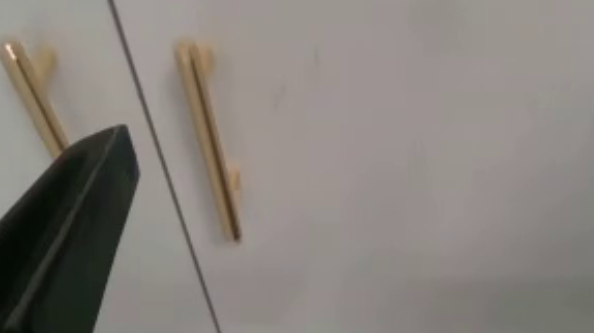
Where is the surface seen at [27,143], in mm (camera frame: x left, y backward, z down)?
(153, -397, -13)

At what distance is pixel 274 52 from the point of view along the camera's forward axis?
327 mm

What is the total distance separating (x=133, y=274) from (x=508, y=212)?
0.916 ft

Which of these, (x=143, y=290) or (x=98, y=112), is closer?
(x=98, y=112)

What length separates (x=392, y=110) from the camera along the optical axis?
1.169 feet

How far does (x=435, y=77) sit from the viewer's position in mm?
334

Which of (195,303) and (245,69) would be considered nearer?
(245,69)

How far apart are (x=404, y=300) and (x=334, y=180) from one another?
169mm

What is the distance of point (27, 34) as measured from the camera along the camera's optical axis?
0.324 meters

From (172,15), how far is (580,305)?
0.399 m

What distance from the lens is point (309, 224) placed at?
45.0 centimetres

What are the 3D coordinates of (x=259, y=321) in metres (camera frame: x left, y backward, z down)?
(0.030, -0.575, 0.131)

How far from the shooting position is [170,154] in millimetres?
396

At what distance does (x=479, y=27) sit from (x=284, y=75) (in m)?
0.097

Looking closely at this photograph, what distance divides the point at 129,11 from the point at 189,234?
197mm

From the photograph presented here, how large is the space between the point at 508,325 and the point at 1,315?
53.6 centimetres

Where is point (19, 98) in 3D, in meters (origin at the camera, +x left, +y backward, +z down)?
(0.144, -0.363, -0.036)

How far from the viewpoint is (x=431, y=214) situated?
434 mm

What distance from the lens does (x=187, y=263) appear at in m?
0.502

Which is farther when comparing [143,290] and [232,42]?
[143,290]

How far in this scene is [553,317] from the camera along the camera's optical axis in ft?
1.799
